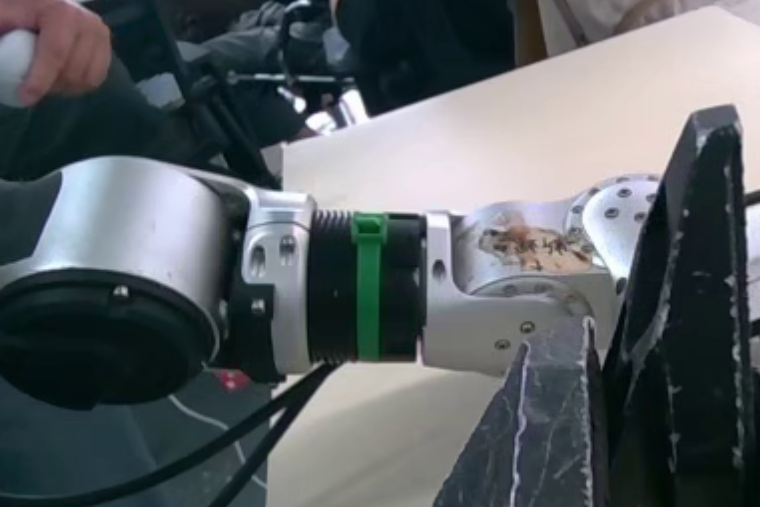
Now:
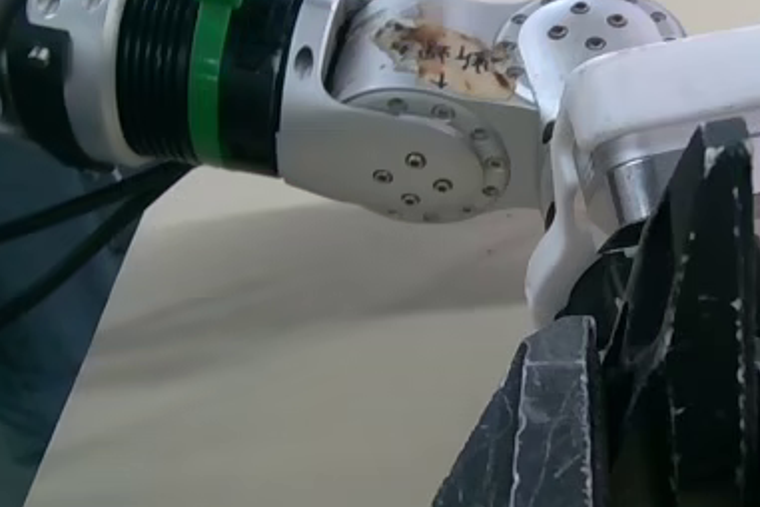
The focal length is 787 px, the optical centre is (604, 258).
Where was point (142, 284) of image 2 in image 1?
[294, 480]
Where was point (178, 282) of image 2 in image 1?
[323, 472]
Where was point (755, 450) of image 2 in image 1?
on the gripper
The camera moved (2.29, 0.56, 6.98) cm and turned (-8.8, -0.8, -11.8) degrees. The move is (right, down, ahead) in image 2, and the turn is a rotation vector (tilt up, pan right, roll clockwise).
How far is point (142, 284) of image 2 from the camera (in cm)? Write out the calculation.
Same point in image 1: (294, 480)
Lens distortion: small
Corrected for the turn = (294, 480) rotated by (8.8, 0.8, 11.8) degrees = (289, 290)
Parallax in x = 289 - 142 = 147 px
Pixels from centre = 289 - 604 = -315 px
Depth = (focal length * move right - pixels from centre * move ahead) / parallax = (787 * 2.29 - (-315) * 6.98) / 147 = (1802.23 - (-2198.7)) / 147 = 4000.93 / 147 = 27.2 cm
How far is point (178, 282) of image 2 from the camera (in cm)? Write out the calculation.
Same point in image 1: (323, 472)
Lens distortion: small
Corrected for the turn = (323, 472) rotated by (8.8, 0.8, 11.8) degrees = (317, 288)
Parallax in x = 317 - 178 = 139 px
Pixels from centre = 317 - 604 = -287 px
Depth = (focal length * move right - pixels from centre * move ahead) / parallax = (787 * 2.29 - (-287) * 6.98) / 139 = (1802.23 - (-2003.26)) / 139 = 3805.49 / 139 = 27.4 cm
